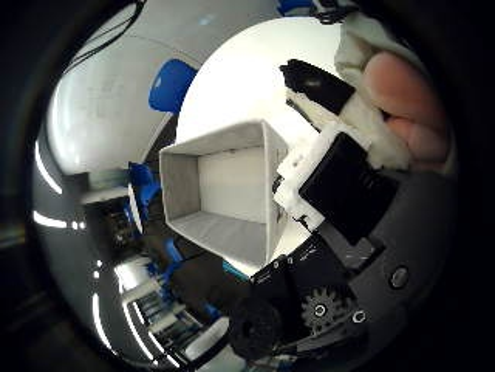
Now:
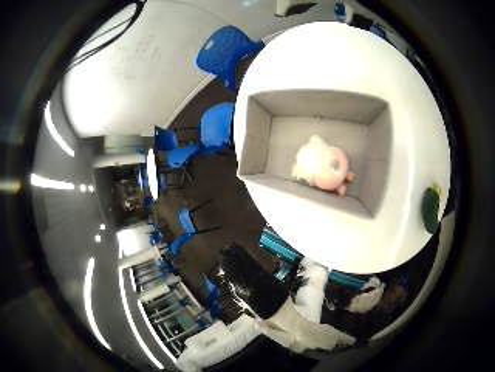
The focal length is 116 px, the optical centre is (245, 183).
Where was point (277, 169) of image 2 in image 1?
[209, 205]
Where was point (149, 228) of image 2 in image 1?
[144, 260]
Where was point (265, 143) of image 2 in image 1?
[193, 184]
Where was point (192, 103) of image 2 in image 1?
[164, 132]
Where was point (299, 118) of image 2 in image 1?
[216, 155]
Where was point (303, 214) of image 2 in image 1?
hidden
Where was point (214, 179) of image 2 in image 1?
hidden
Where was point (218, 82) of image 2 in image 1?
hidden
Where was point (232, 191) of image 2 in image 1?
hidden
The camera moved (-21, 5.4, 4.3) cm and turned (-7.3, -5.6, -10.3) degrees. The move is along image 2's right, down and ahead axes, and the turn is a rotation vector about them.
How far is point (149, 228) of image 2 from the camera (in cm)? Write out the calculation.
Same point in image 1: (144, 260)
Lens distortion: too large to triangulate
Depth ≈ 584.8 cm
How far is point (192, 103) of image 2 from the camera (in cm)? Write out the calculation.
Same point in image 1: (164, 132)
Lens distortion: too large to triangulate
Depth ≈ 209.5 cm
